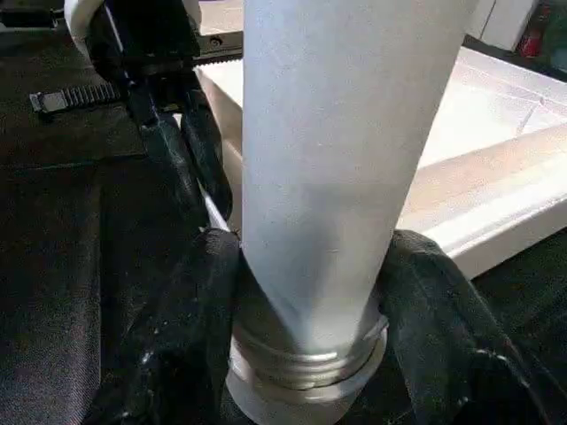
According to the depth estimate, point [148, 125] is 17 centimeters from the camera.
